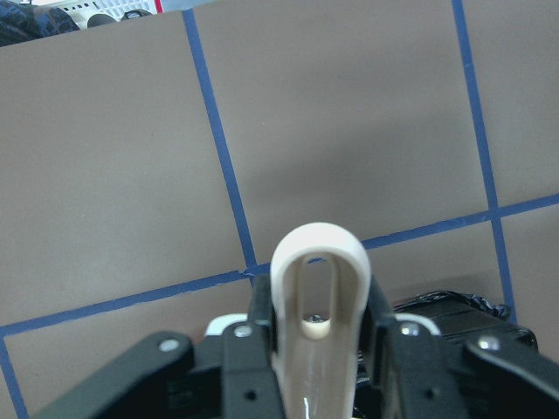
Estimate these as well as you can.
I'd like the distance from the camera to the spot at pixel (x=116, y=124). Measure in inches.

13.1 in

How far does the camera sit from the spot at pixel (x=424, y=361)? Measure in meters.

0.090 m

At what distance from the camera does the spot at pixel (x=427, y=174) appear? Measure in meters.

0.359 m

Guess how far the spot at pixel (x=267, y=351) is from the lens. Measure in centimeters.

9.8 cm

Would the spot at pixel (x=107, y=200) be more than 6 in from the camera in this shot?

yes

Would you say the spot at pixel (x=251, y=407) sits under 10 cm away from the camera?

yes

